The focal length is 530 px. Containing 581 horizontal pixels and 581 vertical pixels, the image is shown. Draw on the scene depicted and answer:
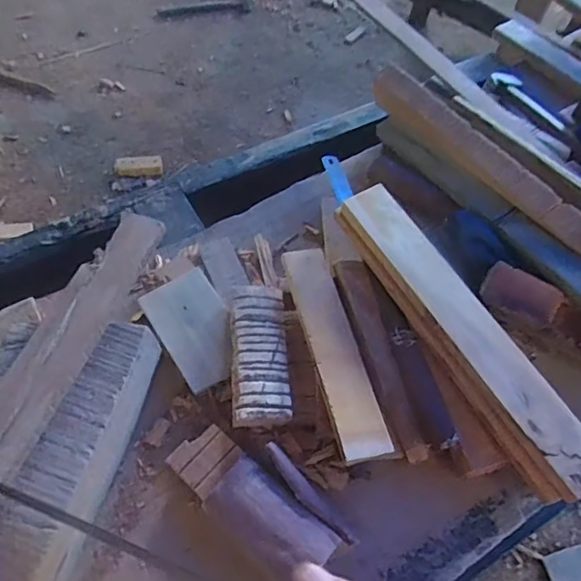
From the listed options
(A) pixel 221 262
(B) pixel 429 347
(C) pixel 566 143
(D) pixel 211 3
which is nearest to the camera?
(B) pixel 429 347

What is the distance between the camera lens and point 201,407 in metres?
0.486

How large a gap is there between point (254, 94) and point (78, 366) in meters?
1.577

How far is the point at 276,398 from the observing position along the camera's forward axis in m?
0.452

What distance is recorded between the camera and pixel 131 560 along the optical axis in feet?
1.378

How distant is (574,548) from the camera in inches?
42.30

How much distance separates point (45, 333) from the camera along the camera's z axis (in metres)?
0.403

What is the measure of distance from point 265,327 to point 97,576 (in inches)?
9.42

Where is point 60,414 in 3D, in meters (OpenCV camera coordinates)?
(-0.168, 0.091, 0.390)

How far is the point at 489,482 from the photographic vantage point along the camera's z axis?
18.11 inches

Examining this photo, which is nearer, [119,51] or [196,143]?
[196,143]

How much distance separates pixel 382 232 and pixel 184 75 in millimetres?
1578

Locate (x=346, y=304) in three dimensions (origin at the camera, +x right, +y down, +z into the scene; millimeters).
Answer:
(52, 13, 500)

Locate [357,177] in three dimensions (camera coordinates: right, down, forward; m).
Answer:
(0.079, -0.134, 0.631)

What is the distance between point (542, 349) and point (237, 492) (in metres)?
0.332

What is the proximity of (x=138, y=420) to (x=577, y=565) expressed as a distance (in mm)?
1014

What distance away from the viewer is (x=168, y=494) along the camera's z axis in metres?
0.450

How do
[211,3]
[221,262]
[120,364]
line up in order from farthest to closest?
[211,3], [221,262], [120,364]

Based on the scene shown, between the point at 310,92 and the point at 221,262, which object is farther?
the point at 310,92

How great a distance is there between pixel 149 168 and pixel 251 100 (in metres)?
0.467

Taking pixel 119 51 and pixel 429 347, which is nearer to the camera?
pixel 429 347

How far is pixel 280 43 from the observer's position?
1988mm

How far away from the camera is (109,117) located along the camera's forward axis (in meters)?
1.695
